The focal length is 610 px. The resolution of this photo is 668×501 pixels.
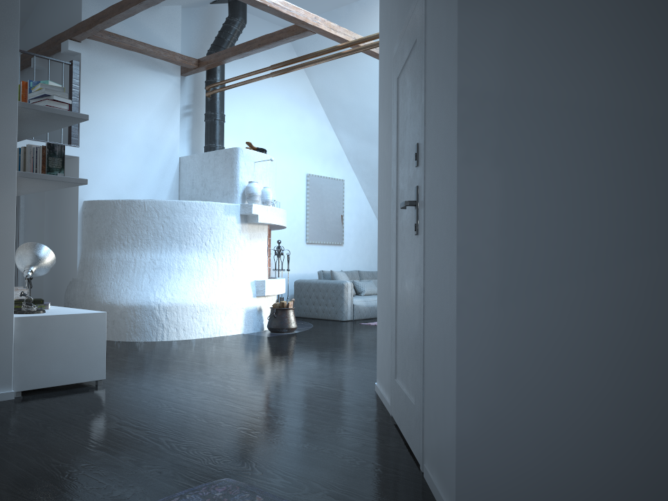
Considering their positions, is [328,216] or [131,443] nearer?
[131,443]

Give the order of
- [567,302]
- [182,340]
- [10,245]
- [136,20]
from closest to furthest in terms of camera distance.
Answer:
[567,302] < [10,245] < [182,340] < [136,20]

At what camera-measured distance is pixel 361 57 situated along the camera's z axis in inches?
383

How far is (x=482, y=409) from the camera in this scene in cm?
192

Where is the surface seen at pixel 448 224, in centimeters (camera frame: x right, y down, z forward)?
(39, -9, 210)

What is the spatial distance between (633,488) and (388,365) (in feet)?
6.80

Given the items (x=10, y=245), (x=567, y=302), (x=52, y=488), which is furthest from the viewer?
(x=10, y=245)

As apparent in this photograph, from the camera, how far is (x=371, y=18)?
9.17m

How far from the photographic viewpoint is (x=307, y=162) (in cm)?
1053

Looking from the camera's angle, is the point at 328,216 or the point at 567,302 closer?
the point at 567,302

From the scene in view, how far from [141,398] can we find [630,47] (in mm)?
3326

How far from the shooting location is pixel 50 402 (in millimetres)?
3717

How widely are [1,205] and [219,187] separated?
4118mm

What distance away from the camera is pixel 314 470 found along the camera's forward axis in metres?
2.54

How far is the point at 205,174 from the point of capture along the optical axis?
315 inches

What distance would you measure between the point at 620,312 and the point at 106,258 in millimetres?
6422

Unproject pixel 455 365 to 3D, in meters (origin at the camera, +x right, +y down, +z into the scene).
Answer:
(0.39, 0.37, 1.99)

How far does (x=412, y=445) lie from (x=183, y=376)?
2361 millimetres

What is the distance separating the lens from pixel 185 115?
8.66 meters

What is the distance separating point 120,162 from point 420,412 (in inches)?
246

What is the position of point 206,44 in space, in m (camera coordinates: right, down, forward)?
(-1.86, -3.01, 8.96)

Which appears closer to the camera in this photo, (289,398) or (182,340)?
(289,398)

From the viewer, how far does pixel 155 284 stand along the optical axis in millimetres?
6846
